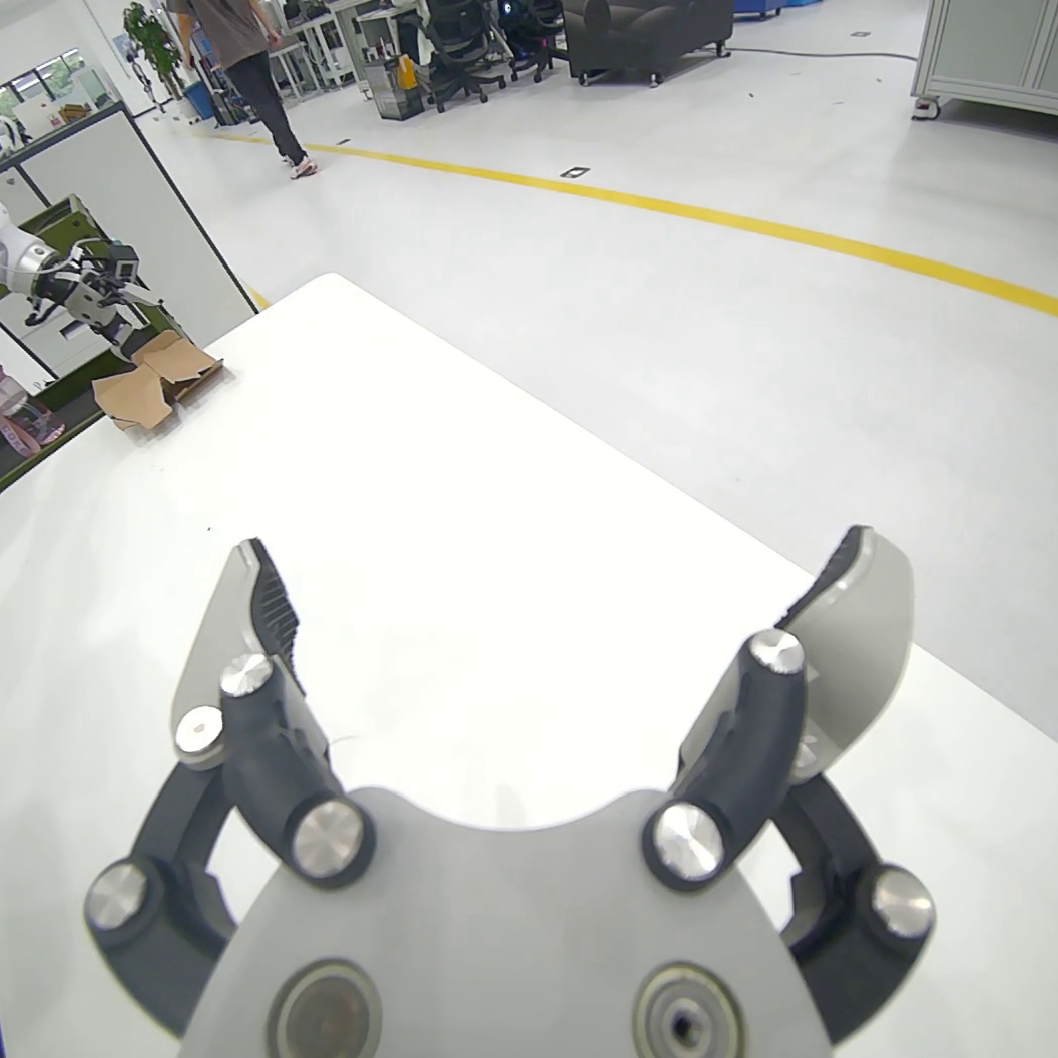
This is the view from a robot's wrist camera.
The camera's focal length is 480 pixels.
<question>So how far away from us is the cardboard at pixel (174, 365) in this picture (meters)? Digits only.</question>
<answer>0.604</answer>
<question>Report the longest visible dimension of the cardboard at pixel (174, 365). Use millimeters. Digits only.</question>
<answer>140</answer>
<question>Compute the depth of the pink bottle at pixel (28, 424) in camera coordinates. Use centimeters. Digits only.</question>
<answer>90.5</answer>
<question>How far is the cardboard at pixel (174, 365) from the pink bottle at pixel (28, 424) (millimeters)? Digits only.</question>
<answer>656</answer>
